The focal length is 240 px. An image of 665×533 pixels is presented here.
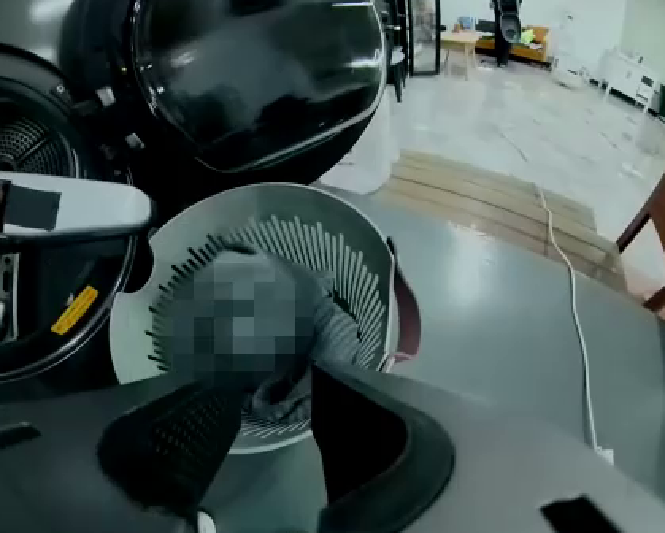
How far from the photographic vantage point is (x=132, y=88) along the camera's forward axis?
15.7 cm

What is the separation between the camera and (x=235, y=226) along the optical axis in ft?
1.253

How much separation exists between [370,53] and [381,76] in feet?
0.143

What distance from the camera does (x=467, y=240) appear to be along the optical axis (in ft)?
2.080

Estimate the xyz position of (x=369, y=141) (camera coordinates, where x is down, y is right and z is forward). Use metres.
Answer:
(-0.432, 0.141, 0.790)

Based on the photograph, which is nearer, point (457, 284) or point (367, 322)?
point (367, 322)

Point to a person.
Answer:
(502, 0)

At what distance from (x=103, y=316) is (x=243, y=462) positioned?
1.183 feet

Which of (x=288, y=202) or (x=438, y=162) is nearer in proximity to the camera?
(x=288, y=202)

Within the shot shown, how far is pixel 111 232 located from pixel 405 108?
7.523ft

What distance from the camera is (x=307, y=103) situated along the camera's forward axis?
0.283 m

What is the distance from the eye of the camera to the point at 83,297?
0.837ft

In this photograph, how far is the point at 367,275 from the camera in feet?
1.082

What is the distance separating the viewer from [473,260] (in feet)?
1.951

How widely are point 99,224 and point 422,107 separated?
236.6 centimetres

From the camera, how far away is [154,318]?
305 mm

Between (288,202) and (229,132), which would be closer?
(229,132)

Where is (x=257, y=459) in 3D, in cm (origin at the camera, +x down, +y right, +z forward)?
(35.1, -11.6, 35.7)
